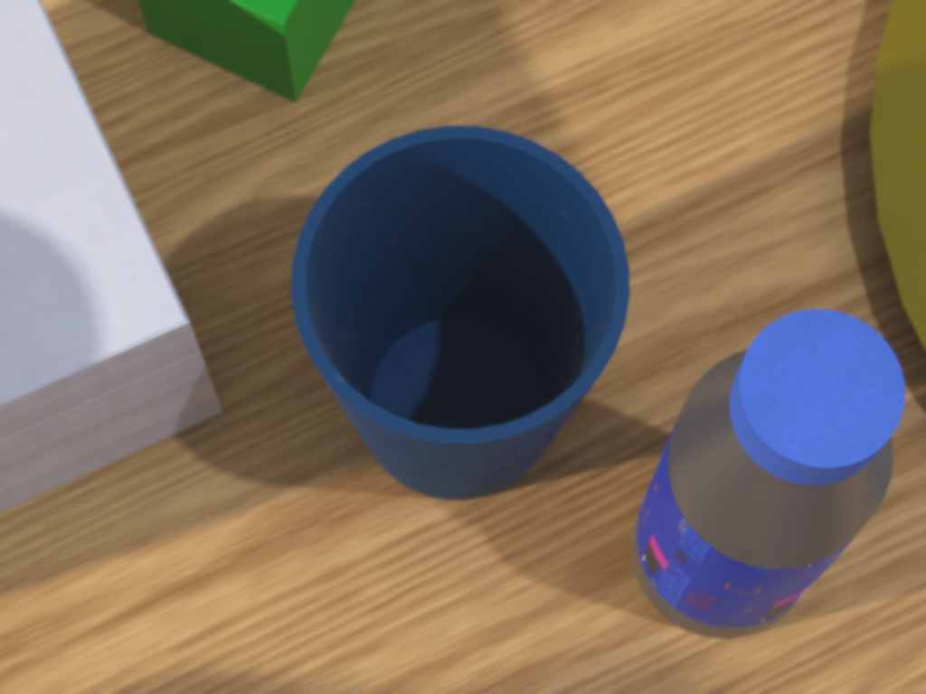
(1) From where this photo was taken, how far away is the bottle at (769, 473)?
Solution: 0.375 meters
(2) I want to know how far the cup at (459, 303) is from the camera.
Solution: 0.498 meters
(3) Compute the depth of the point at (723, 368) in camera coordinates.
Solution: 0.397 meters
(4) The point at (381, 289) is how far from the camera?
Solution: 0.474 meters
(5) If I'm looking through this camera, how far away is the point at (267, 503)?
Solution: 0.494 meters
